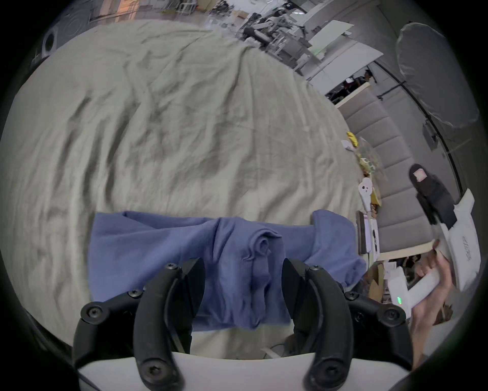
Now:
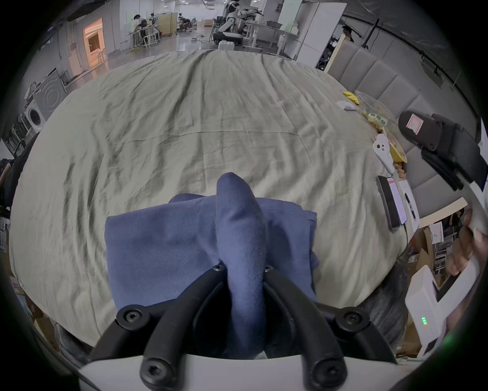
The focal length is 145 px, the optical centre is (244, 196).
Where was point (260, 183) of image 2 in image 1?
[294, 194]
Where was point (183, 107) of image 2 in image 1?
[236, 96]
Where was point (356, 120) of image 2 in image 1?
[352, 160]
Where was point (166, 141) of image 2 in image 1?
[222, 124]
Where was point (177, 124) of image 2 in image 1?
[232, 111]
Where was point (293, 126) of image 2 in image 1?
[314, 153]
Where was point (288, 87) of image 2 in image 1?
[312, 115]
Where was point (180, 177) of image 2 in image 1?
[237, 168]
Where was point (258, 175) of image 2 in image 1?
[293, 188]
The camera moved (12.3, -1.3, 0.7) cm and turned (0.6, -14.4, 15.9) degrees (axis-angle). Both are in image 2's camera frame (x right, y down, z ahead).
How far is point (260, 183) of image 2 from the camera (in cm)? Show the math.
Match in image 1: (294, 194)
Lens distortion: small
Without the rotation = (294, 194) rotated by (-0.6, 14.4, -15.9) degrees = (336, 174)
Parallax in x = 336 - 260 = 76 px
Pixels from centre = 336 - 244 = 92 px
Depth = (focal length × move right - pixels from centre × move ahead) / parallax = (145 × 12.3 - 92 × 0.7) / 76 = (1783.5 - 64.4) / 76 = 1719.1 / 76 = 22.6 cm
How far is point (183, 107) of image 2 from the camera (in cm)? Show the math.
Match in image 1: (236, 96)
Lens distortion: too large to triangulate
Estimated depth ≈ 25.8 cm
